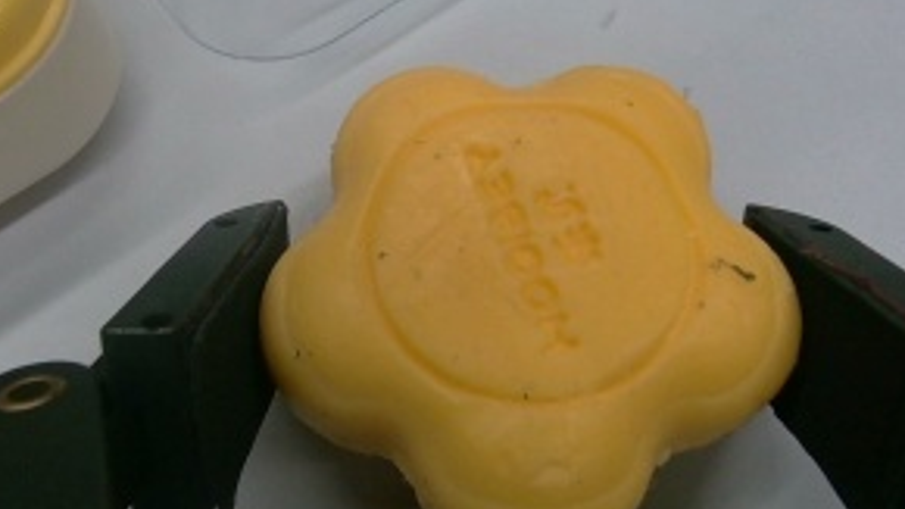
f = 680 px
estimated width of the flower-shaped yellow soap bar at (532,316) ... 5.2cm.
